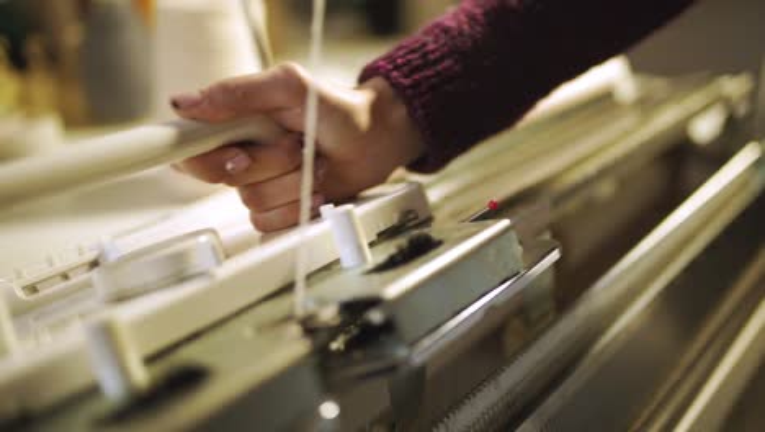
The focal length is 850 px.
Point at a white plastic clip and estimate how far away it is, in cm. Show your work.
Position in the image: (115, 359)
Edge pixels: (97, 318), (131, 396)
Size in pixels = √((131 − 97)² + (396 − 318)²) = 85 px
Real size ≈ 3.0 cm
Distance = focal length × real size / size in pixels = 850 × 3.0 / 85 = 30.0 cm
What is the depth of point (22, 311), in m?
0.40
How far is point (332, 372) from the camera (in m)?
0.32
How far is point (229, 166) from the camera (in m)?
0.43
